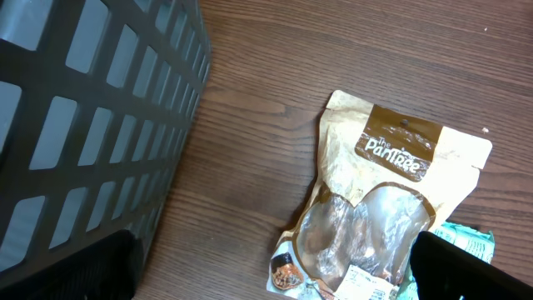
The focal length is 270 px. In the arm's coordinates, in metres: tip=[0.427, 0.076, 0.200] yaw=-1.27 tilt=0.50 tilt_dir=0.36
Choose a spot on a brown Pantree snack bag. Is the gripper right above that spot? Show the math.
Brown Pantree snack bag: pixel (400, 163)
Going straight down, the gripper lands at: (272, 189)
Gap right in the picture: about 0.126 m
Gap up in the picture: about 0.030 m
Picture right, in the arm's axes = (cos(yaw), sin(yaw)) = (cos(-1.27), sin(-1.27)) = (0.296, -0.955)
Picture up, in the arm's axes = (-sin(yaw), cos(yaw)) = (0.955, 0.296)
Move = gap right * picture right + gap up * picture up = 0.126 * (0.296, -0.955) + 0.030 * (0.955, 0.296) = (0.066, -0.111) m
New position = tip + move = (0.427, 0.076) + (0.066, -0.111) = (0.493, -0.035) m
Distance to move = sqrt(0.066^2 + (-0.111)^2) = 0.129 m
Lined up (within 0.02 m)? 0.129 >= 0.02, so no
